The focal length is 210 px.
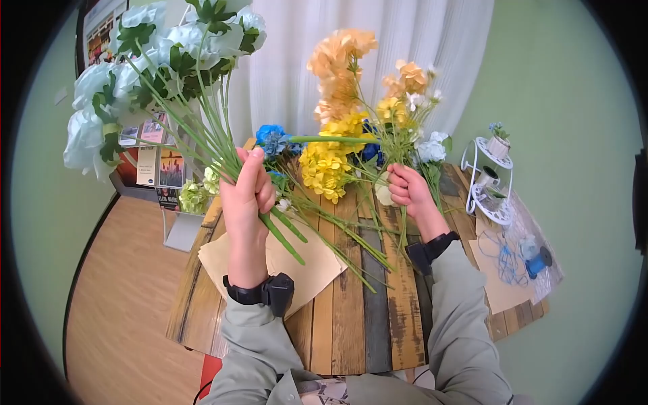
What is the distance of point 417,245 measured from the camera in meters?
0.383

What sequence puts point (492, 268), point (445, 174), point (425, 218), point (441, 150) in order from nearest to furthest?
point (425, 218) → point (492, 268) → point (441, 150) → point (445, 174)

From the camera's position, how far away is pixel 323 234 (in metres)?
0.557

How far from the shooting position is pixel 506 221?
1.999 ft

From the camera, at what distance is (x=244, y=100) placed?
77.8cm

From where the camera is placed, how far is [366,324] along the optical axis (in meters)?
0.396

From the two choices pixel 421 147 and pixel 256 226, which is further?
pixel 421 147

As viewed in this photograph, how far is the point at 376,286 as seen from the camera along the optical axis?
18.32 inches

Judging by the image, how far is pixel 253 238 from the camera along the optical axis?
235 mm

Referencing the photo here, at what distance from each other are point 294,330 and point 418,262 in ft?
0.955

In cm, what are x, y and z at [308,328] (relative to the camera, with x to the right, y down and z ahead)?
(-5.0, 26.6, 37.9)

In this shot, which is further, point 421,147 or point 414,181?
point 421,147

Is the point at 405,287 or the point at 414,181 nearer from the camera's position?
the point at 414,181

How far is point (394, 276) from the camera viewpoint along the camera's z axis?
48.6 cm

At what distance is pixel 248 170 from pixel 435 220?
343mm

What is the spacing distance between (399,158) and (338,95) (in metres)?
0.232

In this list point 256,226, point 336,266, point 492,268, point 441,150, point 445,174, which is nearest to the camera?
point 256,226

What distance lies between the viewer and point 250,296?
0.817ft

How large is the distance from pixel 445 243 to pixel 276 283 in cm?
30.8

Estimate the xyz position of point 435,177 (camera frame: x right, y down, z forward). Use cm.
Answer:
(41.0, -9.7, 74.6)

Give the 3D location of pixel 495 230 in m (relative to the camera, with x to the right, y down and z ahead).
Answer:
(0.664, 0.116, 0.649)

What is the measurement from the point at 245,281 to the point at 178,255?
1558 millimetres

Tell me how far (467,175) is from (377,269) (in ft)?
2.699
